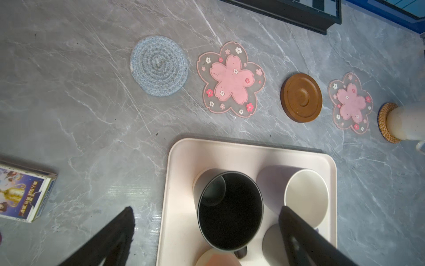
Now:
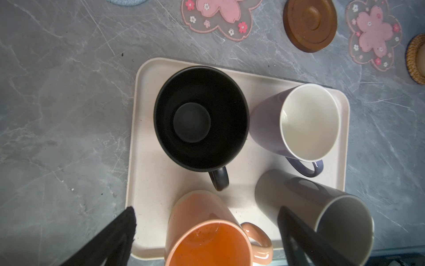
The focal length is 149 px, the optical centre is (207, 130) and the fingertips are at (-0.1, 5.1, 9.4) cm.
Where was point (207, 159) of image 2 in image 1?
[229, 238]
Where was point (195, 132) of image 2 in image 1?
[212, 197]
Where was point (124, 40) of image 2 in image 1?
[158, 122]
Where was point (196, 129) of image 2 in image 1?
[213, 195]
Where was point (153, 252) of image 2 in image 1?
out of view
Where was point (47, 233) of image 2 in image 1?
out of view
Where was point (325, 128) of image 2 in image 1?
[318, 201]
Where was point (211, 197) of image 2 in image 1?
[228, 257]
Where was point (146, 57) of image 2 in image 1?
[175, 135]
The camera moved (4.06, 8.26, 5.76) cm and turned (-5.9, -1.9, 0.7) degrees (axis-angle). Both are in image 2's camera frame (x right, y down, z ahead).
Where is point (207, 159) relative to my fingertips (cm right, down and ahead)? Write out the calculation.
Match in image 1: (229, 238)
Lens distortion: small, but non-square pixels can throw off triangulation
Depth by eye ~ 16.5 cm
Right of the camera ~ 0.0 cm
Down from the camera ~ 3.0 cm
Offset = (right, down, depth) - fingertips = (0.0, 3.0, 16.5) - (-0.1, 5.1, 9.4) = (0.1, -2.1, 7.1) cm
Would closing now pinch that exact spot? no
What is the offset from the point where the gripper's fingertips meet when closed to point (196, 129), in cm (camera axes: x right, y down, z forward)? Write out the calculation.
Match in image 1: (213, 195)
Lens distortion: small, but non-square pixels can throw off triangulation
Depth by eye ~ 22.4 cm
Right of the camera = (x - centre x) * depth / focal length = (196 - 207) * 22.4 / 149 = -1.7 cm
Down from the camera = (y - centre y) * depth / focal length = (129 - 130) * 22.4 / 149 = -0.2 cm
Offset = (right, down, depth) - fingertips = (-1.7, -0.2, 22.4) - (-0.1, 5.1, 9.4) = (-1.6, -5.3, 13.0) cm
Would closing now pinch that exact spot? no
